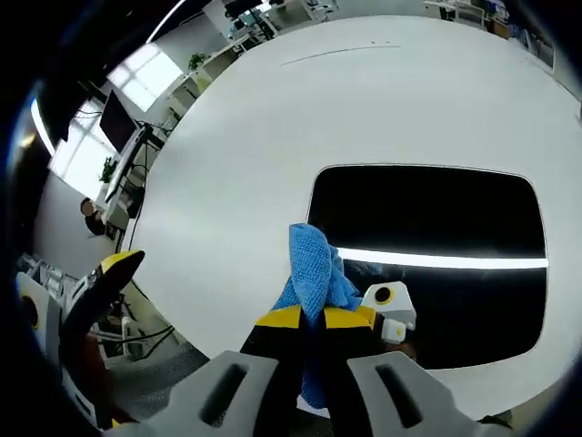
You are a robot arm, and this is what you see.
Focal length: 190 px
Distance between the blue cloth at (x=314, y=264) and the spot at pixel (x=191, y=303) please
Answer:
178 mm
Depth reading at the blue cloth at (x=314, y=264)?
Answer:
112 mm
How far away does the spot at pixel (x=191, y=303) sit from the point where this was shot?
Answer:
190 mm
